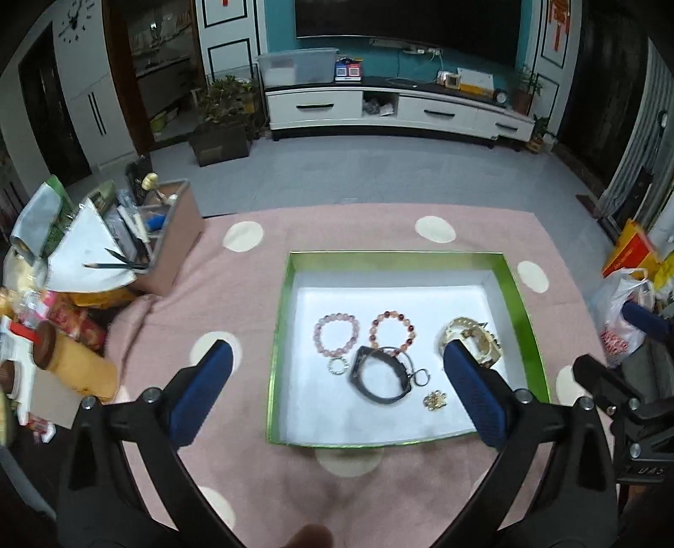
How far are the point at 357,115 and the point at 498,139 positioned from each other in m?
1.269

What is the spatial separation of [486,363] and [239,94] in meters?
1.910

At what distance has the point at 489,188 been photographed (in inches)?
51.47

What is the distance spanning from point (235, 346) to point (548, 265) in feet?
1.777

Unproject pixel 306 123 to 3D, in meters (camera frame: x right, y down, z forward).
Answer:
(-0.202, -0.943, 1.505)

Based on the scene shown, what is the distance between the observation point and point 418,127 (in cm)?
153.9

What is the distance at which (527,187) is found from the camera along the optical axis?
1.348 metres

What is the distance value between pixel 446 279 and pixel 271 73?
1.590 meters

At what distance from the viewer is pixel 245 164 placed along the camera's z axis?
1435 millimetres

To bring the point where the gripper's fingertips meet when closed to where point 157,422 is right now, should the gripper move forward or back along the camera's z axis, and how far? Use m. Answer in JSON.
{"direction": "back", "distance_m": 0.078}

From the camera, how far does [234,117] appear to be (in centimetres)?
142.5

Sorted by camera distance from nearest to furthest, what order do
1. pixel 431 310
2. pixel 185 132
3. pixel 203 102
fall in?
pixel 431 310 < pixel 203 102 < pixel 185 132

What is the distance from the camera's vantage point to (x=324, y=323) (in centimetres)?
31.4

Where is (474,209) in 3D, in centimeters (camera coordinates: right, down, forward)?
(27.2, -11.5, 45.4)

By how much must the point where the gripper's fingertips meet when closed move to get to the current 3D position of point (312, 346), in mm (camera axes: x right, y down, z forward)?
(-28, 59, 166)

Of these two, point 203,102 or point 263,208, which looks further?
point 203,102

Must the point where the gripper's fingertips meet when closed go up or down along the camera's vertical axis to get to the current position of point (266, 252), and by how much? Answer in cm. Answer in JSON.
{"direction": "up", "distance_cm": 5.8}

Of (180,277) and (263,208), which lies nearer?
(180,277)

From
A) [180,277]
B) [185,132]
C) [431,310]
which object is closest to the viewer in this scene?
[431,310]

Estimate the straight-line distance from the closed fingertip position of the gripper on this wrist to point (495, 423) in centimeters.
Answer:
8.8

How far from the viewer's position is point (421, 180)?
4.320ft

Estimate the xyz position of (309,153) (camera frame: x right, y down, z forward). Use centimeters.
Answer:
(-17.0, -70.5, 148.9)

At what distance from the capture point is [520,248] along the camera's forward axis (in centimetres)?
39.5

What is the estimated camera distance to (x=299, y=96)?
1347mm

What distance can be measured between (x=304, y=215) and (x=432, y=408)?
35.5 centimetres

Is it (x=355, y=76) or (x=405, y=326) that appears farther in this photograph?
(x=355, y=76)

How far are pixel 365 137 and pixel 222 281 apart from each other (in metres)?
1.605
